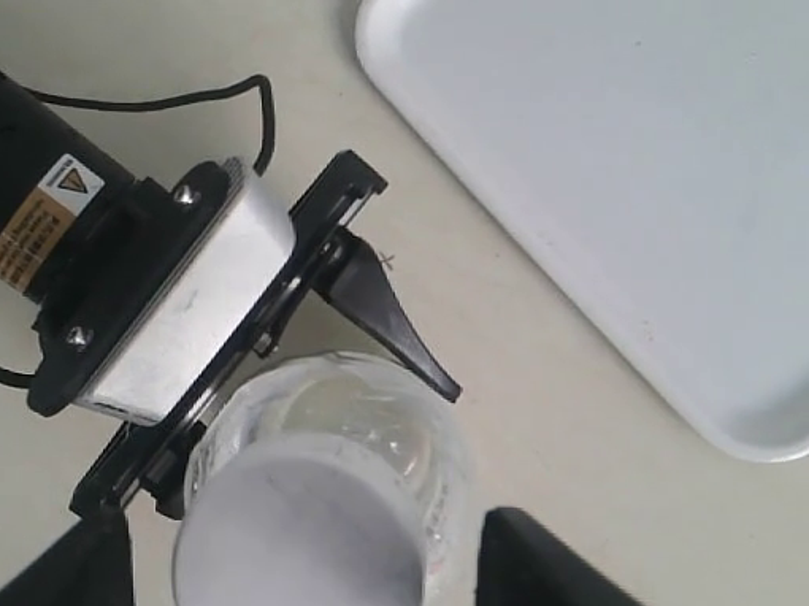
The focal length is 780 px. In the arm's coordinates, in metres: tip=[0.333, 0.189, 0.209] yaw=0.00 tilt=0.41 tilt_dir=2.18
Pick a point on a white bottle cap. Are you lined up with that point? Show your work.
White bottle cap: pixel (299, 575)
Spot straight below the gripper: (309, 570)
Error right in the picture: about -0.001 m
Error up in the picture: about 0.001 m
Picture right, in the arm's axes = (cos(yaw), sin(yaw)) = (cos(0.00), sin(0.00)) = (1.000, 0.000)
Picture up, in the arm's axes = (-sin(yaw), cos(yaw)) = (0.000, 1.000)
Move = error right * picture right + error up * picture up = -0.001 * (1.000, 0.000) + 0.001 * (0.000, 1.000) = (-0.001, 0.001) m
New position = tip + move = (0.333, 0.189) + (-0.001, 0.001) = (0.332, 0.190) m
Distance to move = sqrt((-0.001)^2 + 0.001^2) = 0.001 m
Lined up (within 0.02 m)? 0.001 < 0.02, so yes
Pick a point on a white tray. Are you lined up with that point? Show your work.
White tray: pixel (630, 135)
Spot straight below the gripper: (309, 570)
Error right in the picture: about 0.084 m
Error up in the picture: about 0.122 m
Picture right, in the arm's axes = (cos(yaw), sin(yaw)) = (cos(0.00), sin(0.00)) = (1.000, 0.000)
Picture up, in the arm's axes = (-sin(yaw), cos(yaw)) = (0.000, 1.000)
Move = error right * picture right + error up * picture up = 0.084 * (1.000, 0.000) + 0.122 * (0.000, 1.000) = (0.084, 0.122) m
New position = tip + move = (0.333, 0.189) + (0.084, 0.122) = (0.417, 0.311) m
Distance to move = sqrt(0.084^2 + 0.122^2) = 0.148 m
Lined up (within 0.02 m)? 0.148 >= 0.02, so no
